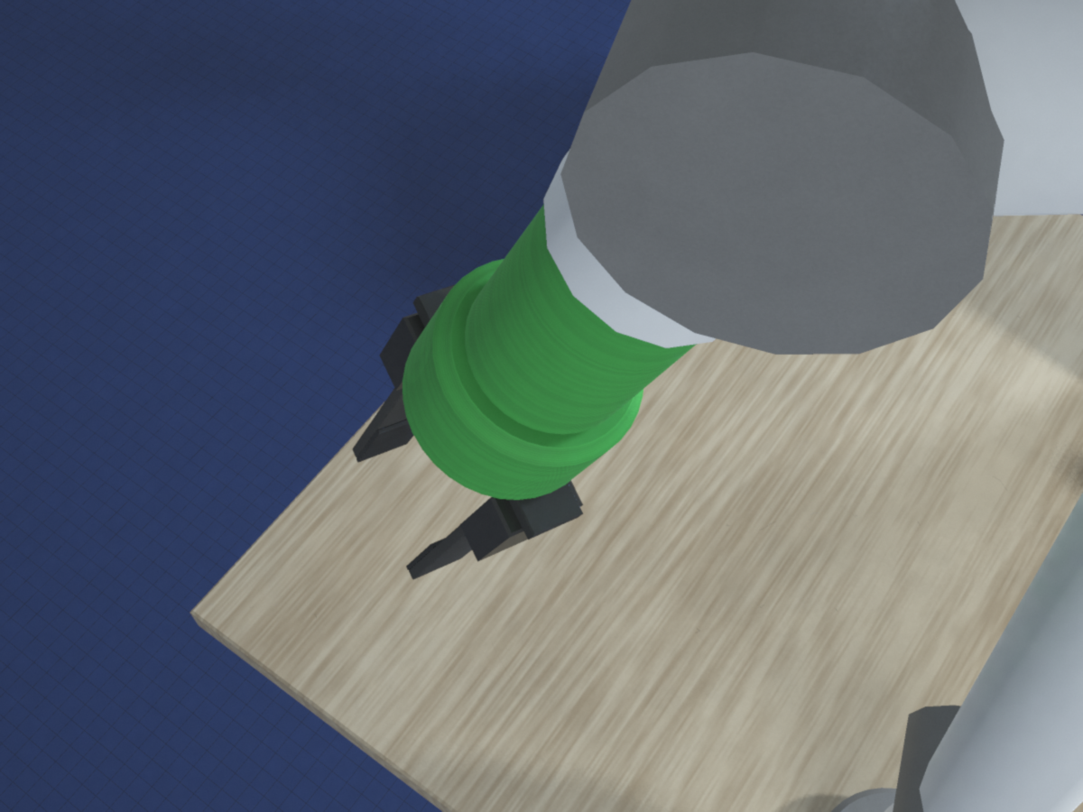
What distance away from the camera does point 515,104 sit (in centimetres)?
234.0

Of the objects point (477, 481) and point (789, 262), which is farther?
point (477, 481)

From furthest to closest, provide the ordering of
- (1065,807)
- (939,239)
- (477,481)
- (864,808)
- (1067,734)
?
(864,808) > (1065,807) > (1067,734) > (477,481) > (939,239)

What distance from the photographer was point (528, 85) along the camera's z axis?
2.368 metres

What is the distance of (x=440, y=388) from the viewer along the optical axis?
1.138ft

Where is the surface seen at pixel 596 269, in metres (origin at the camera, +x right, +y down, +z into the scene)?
(0.012, -0.031, 0.269)

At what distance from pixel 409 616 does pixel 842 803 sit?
0.314 meters

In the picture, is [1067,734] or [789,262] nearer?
[789,262]

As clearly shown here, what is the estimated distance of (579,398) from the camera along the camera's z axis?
0.321m

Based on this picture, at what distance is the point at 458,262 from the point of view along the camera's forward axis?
7.001 ft

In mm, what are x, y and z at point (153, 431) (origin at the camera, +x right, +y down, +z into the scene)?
(-634, 42, 1951)

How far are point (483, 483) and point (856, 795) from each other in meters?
0.489

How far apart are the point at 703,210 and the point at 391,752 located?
2.130 ft

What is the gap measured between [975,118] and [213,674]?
5.563 feet

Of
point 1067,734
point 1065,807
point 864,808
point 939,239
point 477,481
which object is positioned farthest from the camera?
point 864,808

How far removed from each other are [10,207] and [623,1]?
128.2 cm

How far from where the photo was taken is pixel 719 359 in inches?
37.73

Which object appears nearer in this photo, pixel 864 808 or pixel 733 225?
pixel 733 225

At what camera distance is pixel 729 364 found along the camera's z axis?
95.6cm

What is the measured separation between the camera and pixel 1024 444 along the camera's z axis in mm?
917

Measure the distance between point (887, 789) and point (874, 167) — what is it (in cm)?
64.2

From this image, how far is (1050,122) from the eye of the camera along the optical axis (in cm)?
19.8

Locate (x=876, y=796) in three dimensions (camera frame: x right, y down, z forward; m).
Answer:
(0.209, 0.244, 0.745)
